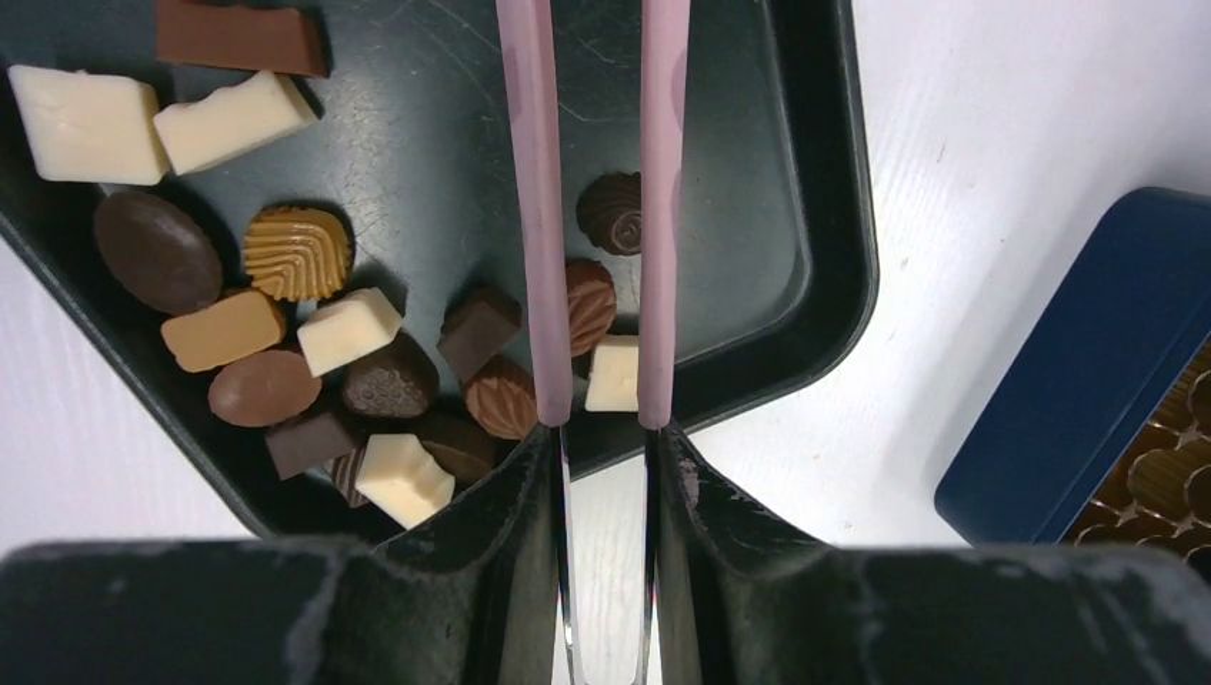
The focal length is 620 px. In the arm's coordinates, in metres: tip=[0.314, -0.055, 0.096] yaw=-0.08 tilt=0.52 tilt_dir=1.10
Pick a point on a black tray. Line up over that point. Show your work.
Black tray: pixel (821, 171)
Spot straight below the gripper: (564, 320)
Gap right in the image: about 0.094 m
Gap up in the image: about 0.047 m
Image right, in the arm's axes = (cos(yaw), sin(yaw)) = (cos(-0.08), sin(-0.08)) = (0.997, -0.080)
Image up, in the arm's axes = (-sin(yaw), cos(yaw)) = (0.080, 0.997)
Move = gap right * image right + gap up * image up = 0.094 * (0.997, -0.080) + 0.047 * (0.080, 0.997) = (0.097, 0.039) m
New position = tip + move = (0.314, -0.055) + (0.097, 0.039) = (0.411, -0.016) m
Length of the move = sqrt(0.097^2 + 0.039^2) = 0.105 m
Already lined up (within 0.02 m)? 0.105 >= 0.02, so no
